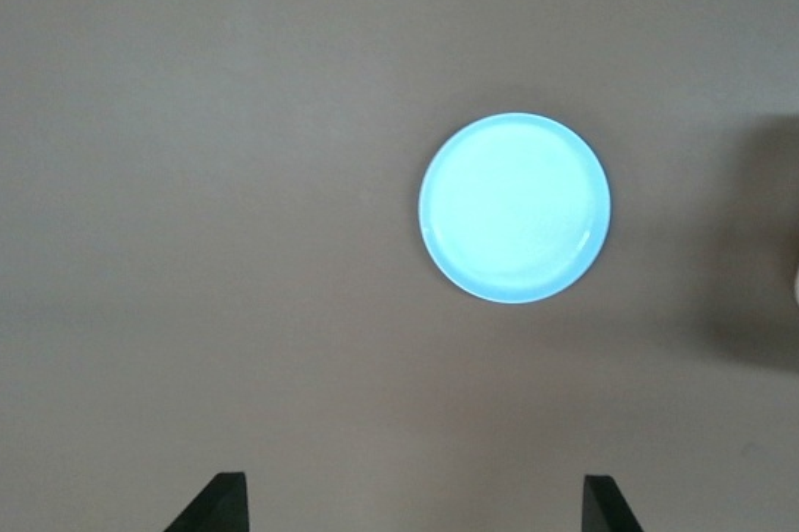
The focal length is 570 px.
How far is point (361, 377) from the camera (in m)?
0.62
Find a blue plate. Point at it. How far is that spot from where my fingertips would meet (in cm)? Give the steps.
Where the fingertips would meet: pixel (414, 506), depth ≈ 16.4 cm
Blue plate: pixel (515, 198), depth ≈ 56.4 cm
Ahead = object depth − fingertip depth = 56.4 − 16.4 = 40.0 cm
Right of the fingertips ≈ 7.5 cm
Down from the fingertips ≈ -15.5 cm
Total distance = √(ahead² + right² + down²) = √(40.0² + 7.5² + (-15.5)²) = 43.5 cm
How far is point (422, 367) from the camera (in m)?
0.62
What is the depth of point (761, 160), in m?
0.55
